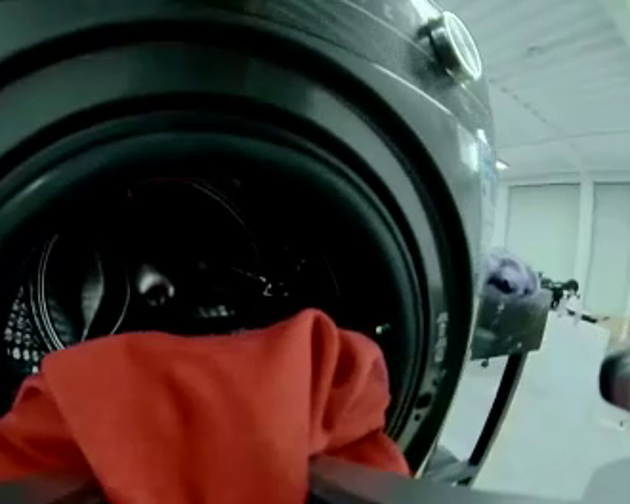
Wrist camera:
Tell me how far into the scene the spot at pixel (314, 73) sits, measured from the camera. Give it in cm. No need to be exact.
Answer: Close to 16 cm.
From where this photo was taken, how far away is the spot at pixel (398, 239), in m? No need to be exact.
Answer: The camera is 0.22 m from the spot at pixel (398, 239).
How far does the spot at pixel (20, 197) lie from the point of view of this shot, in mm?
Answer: That's 88 mm.
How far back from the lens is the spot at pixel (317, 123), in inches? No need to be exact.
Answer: Approximately 7 in.
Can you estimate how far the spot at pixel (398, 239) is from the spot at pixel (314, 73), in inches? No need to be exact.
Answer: Around 5 in, point to point.
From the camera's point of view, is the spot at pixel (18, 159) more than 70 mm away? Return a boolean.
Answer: True
